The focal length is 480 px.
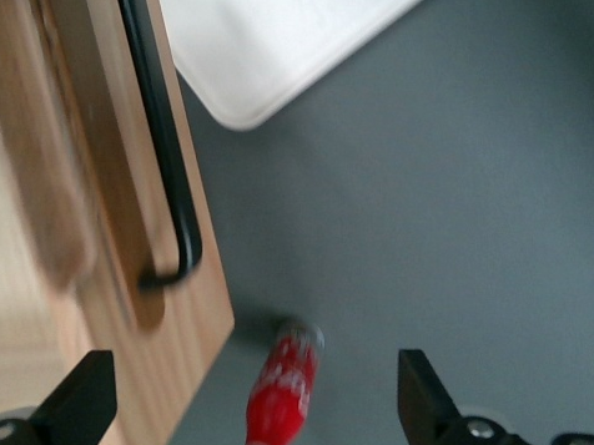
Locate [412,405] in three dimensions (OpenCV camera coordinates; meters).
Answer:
(0.028, 0.045, 0.122)

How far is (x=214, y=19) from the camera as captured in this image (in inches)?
17.10

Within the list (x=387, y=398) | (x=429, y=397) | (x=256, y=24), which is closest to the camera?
(x=429, y=397)

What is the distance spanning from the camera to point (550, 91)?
40.9 cm

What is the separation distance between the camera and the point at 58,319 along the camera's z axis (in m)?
0.18

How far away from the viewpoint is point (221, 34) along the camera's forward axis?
43.8 centimetres

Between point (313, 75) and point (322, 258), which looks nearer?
point (313, 75)

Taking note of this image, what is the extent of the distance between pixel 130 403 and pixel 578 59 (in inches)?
16.48

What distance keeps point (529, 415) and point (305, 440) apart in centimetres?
24.7

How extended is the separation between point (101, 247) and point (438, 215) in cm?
34.4

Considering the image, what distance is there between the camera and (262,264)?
0.51 m

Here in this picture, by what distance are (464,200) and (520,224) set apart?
2.21 inches

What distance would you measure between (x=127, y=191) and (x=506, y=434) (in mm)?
172

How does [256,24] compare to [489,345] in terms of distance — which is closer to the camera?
[256,24]

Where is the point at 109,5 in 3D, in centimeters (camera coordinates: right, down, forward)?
(-7.9, -9.2, 19.5)

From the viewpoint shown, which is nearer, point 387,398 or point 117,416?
point 117,416

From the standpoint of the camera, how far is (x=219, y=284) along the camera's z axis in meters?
0.32

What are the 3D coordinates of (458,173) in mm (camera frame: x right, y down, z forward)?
(149, -45, 446)

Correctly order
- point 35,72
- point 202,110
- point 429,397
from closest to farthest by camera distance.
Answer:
1. point 429,397
2. point 35,72
3. point 202,110

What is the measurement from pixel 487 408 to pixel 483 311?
0.11 meters

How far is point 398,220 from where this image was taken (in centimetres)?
47.0

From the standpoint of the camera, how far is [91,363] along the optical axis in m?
0.13

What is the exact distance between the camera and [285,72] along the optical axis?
44.0cm
